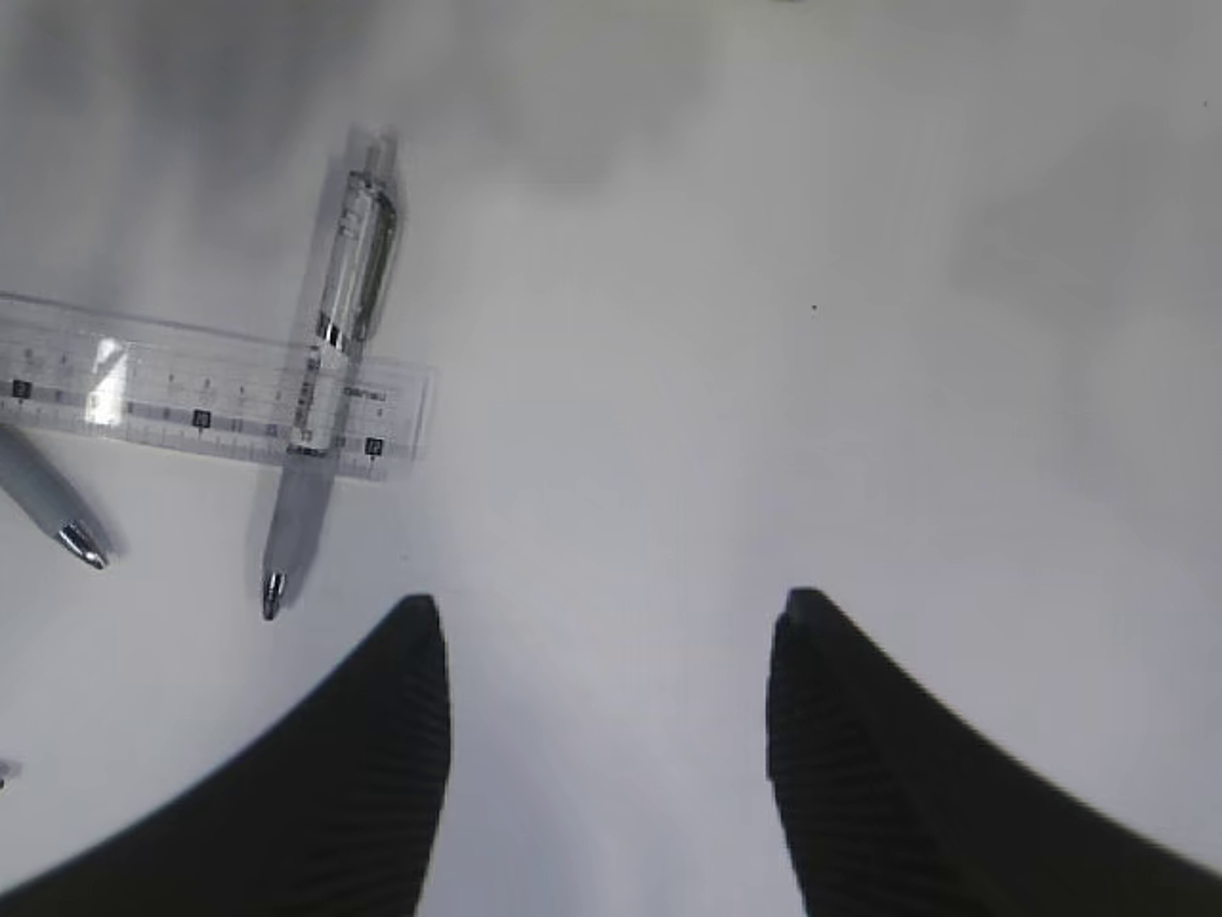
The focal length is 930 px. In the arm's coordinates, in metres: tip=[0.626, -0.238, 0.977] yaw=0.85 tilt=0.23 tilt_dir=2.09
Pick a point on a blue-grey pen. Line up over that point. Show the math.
Blue-grey pen: at (367, 230)
Spot straight below the gripper: (551, 383)
Offset right in the image ≈ -0.055 m
Offset up in the image ≈ 0.047 m
Image right, in the arm's axes = (cos(yaw), sin(yaw)) = (cos(0.85), sin(0.85)) = (0.660, 0.751)
Image up, in the arm's axes = (-sin(yaw), cos(yaw)) = (-0.751, 0.660)
Move = offset right * image right + offset up * image up = -0.055 * (0.660, 0.751) + 0.047 * (-0.751, 0.660) = (-0.072, -0.010) m
New position = tip + move = (0.626, -0.238) + (-0.072, -0.010) = (0.554, -0.248) m
Length of the move = sqrt((-0.072)^2 + (-0.010)^2) = 0.073 m
Lined up already (within 0.02 m)? 0.073 >= 0.02, so no
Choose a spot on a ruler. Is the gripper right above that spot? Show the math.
Ruler: at (176, 386)
Spot straight below the gripper: (551, 383)
Offset right in the image ≈ -0.112 m
Offset up in the image ≈ 0.002 m
Image right, in the arm's axes = (cos(yaw), sin(yaw)) = (cos(0.85), sin(0.85)) = (0.660, 0.751)
Image up, in the arm's axes = (-sin(yaw), cos(yaw)) = (-0.751, 0.660)
Move = offset right * image right + offset up * image up = -0.112 * (0.660, 0.751) + 0.002 * (-0.751, 0.660) = (-0.075, -0.083) m
New position = tip + move = (0.626, -0.238) + (-0.075, -0.083) = (0.551, -0.321) m
Length of the move = sqrt((-0.075)^2 + (-0.083)^2) = 0.112 m
Lined up (within 0.02 m)? 0.112 >= 0.02, so no
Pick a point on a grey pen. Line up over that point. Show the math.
Grey pen: at (31, 482)
Spot straight below the gripper: (551, 383)
Offset right in the image ≈ -0.154 m
Offset up in the image ≈ -0.026 m
Image right, in the arm's axes = (cos(yaw), sin(yaw)) = (cos(0.85), sin(0.85)) = (0.660, 0.751)
Image up, in the arm's axes = (-sin(yaw), cos(yaw)) = (-0.751, 0.660)
Move = offset right * image right + offset up * image up = -0.154 * (0.660, 0.751) + (-0.026) * (-0.751, 0.660) = (-0.082, -0.133) m
New position = tip + move = (0.626, -0.238) + (-0.082, -0.133) = (0.544, -0.371) m
Length of the move = sqrt((-0.082)^2 + (-0.133)^2) = 0.156 m
Lined up already (within 0.02 m)? 0.156 >= 0.02, so no
